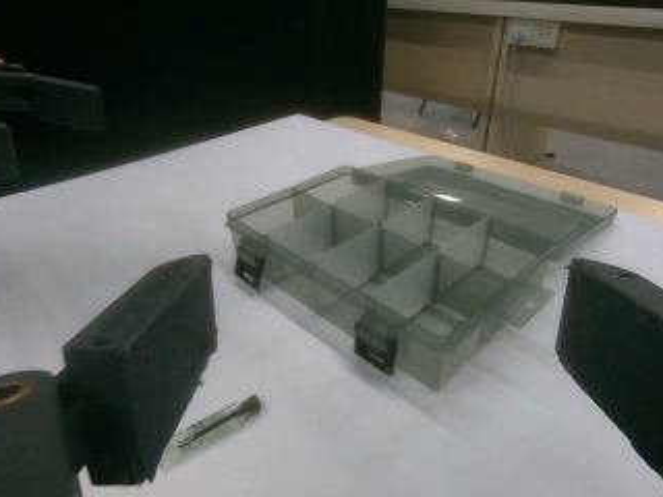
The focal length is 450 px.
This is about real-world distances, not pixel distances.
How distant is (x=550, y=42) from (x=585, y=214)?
1.353m

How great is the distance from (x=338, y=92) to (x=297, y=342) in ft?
3.811

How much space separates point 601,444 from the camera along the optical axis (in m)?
0.212

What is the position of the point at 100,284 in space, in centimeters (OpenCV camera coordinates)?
(-17.0, 2.7, 33.6)

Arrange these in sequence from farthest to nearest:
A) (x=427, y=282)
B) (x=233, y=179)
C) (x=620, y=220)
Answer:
(x=233, y=179)
(x=620, y=220)
(x=427, y=282)

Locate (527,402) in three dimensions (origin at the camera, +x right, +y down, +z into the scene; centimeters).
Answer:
(10.3, 8.1, 23.3)

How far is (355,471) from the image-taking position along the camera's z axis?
20.6 cm

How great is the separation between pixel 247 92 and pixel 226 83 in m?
0.063

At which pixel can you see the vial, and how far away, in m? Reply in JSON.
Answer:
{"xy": [218, 423], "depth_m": 0.225}

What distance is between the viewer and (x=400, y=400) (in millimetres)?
238

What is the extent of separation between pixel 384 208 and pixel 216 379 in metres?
0.202

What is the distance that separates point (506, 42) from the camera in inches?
61.92

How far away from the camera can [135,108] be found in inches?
36.72

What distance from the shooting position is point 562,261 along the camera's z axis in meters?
0.340

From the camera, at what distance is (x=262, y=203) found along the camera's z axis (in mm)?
356

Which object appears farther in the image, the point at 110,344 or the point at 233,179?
the point at 233,179

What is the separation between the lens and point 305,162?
526 mm
